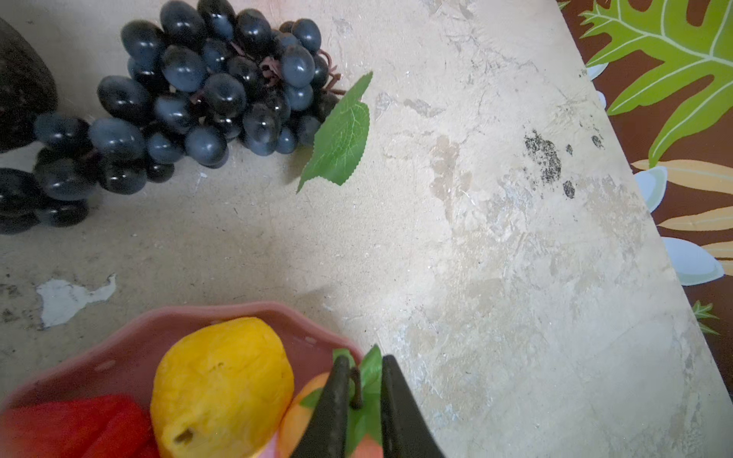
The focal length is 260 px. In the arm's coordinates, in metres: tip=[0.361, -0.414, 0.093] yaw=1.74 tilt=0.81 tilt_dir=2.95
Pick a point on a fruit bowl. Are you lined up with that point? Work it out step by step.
Fruit bowl: pixel (115, 368)
Spot straight below the gripper: (359, 368)
Offset right in the picture ~ -0.098 m
Offset up in the picture ~ -0.004 m
Picture right, in the arm's axes = (cos(yaw), sin(yaw)) = (cos(1.74), sin(1.74)) = (-0.168, 0.986)
Picture up, in the arm's axes = (-sin(yaw), cos(yaw)) = (-0.986, -0.168)
Move = offset right * picture right + offset up * picture up = -0.098 * (-0.168, 0.986) + (-0.004) * (-0.986, -0.168) = (0.020, -0.096) m
New position = tip + move = (0.361, -0.414) + (0.020, -0.096) = (0.381, -0.510) m
Distance to move = sqrt(0.020**2 + (-0.096)**2) = 0.098 m
Lined up (within 0.02 m)? 0.098 >= 0.02, so no
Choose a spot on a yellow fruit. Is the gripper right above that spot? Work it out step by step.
Yellow fruit: pixel (222, 385)
Spot straight below the gripper: (359, 368)
Offset right in the picture ~ -0.048 m
Offset up in the picture ~ -0.004 m
Picture right, in the arm's axes = (cos(yaw), sin(yaw)) = (cos(1.74), sin(1.74)) = (-0.168, 0.986)
Picture up, in the arm's axes = (-sin(yaw), cos(yaw)) = (-0.986, -0.168)
Move = offset right * picture right + offset up * picture up = -0.048 * (-0.168, 0.986) + (-0.004) * (-0.986, -0.168) = (0.012, -0.047) m
New position = tip + move = (0.361, -0.414) + (0.012, -0.047) = (0.373, -0.461) m
Distance to move = sqrt(0.012**2 + (-0.047)**2) = 0.049 m
Lined up (within 0.02 m)? 0.049 >= 0.02, so no
